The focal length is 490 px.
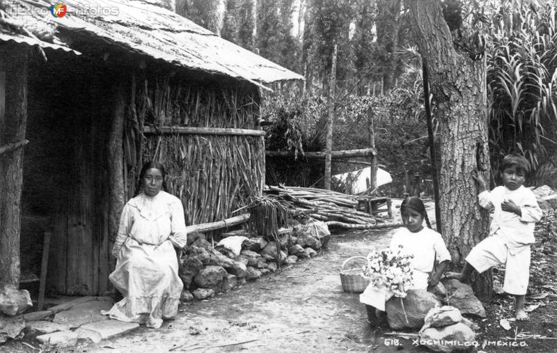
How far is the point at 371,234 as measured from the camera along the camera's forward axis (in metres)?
8.93

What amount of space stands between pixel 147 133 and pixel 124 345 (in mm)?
2457

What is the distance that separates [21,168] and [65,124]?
1191 millimetres

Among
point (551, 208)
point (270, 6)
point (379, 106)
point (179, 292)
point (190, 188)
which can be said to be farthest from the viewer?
point (270, 6)

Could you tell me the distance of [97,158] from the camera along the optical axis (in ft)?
16.9

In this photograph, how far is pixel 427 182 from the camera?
12625 millimetres

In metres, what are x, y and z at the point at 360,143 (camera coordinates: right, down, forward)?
(2.88, -1.15, 17.20)

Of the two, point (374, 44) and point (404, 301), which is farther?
point (374, 44)

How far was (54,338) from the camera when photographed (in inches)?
153

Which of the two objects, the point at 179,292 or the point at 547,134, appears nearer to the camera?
the point at 179,292

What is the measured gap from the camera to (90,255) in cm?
523

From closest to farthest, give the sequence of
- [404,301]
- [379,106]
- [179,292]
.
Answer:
[404,301] < [179,292] < [379,106]

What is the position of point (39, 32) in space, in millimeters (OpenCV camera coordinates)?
(-1659, -1000, 3387)

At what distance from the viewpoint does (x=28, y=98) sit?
16.4 ft

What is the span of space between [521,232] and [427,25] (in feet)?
6.69

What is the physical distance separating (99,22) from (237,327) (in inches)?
127

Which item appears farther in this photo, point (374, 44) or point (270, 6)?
point (270, 6)

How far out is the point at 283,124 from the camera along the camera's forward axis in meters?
10.8

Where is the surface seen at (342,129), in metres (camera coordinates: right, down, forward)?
(2.01, -1.50, 15.43)

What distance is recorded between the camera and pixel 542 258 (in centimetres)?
588

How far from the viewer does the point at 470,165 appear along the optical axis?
440cm

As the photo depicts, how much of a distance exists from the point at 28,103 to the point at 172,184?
5.81 ft

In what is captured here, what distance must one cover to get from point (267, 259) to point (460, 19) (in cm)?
380
